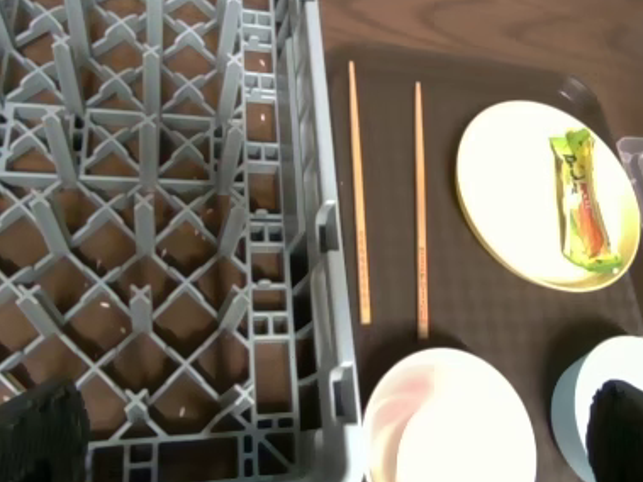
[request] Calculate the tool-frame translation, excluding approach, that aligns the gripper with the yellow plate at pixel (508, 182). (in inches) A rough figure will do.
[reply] It's 6 inches right and 5 inches down.
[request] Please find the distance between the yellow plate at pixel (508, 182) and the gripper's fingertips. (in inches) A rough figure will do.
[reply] Distance is 17 inches.
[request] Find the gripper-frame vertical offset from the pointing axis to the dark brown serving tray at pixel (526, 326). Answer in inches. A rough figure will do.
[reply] The gripper should go 8 inches down.
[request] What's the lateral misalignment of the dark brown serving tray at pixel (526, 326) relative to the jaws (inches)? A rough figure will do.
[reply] Probably 6 inches right.
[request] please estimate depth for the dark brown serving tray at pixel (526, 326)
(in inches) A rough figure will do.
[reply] Close to 18 inches.
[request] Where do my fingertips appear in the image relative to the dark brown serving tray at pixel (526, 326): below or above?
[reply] In the image, the fingertips are below the dark brown serving tray at pixel (526, 326).
